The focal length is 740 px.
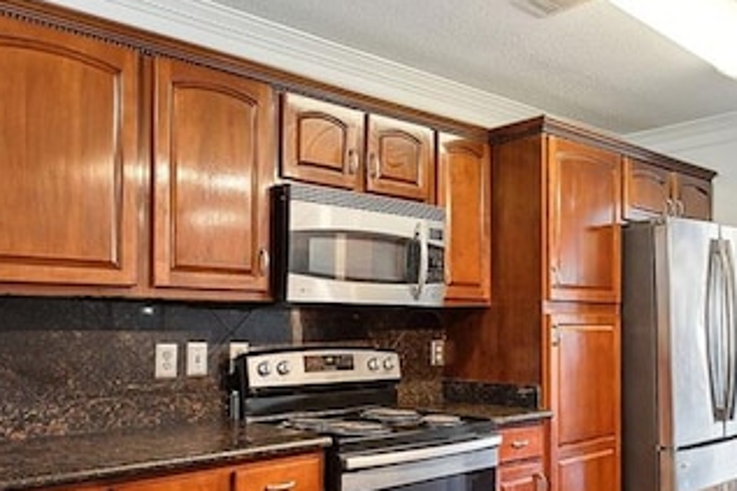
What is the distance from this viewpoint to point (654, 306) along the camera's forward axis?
3.34m

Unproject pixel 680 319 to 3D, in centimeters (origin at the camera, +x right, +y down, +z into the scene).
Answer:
(145, 35, 332)

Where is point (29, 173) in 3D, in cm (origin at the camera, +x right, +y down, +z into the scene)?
(-95, -19, 217)

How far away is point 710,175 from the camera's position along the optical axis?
412 centimetres

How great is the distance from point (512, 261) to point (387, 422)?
0.97m

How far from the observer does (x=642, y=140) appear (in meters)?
4.55

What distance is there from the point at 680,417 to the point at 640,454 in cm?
25

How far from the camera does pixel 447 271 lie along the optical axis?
3.18 meters

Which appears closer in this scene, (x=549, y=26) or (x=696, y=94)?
(x=549, y=26)

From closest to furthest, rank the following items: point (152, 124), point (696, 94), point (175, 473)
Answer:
point (175, 473)
point (152, 124)
point (696, 94)

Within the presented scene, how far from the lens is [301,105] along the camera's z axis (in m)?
2.77

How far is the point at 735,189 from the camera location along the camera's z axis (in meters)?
4.10

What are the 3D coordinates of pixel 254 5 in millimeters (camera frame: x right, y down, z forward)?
(-408, -870, 2835)

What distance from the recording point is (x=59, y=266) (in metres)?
2.19

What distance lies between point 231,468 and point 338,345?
105cm

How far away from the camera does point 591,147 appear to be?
341 cm

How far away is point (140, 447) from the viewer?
2.17m

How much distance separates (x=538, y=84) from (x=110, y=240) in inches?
88.5

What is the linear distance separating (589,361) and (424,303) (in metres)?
0.88

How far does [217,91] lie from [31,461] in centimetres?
129

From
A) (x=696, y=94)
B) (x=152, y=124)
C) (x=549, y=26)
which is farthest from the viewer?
(x=696, y=94)

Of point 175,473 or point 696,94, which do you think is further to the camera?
point 696,94

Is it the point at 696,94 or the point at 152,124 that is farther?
the point at 696,94
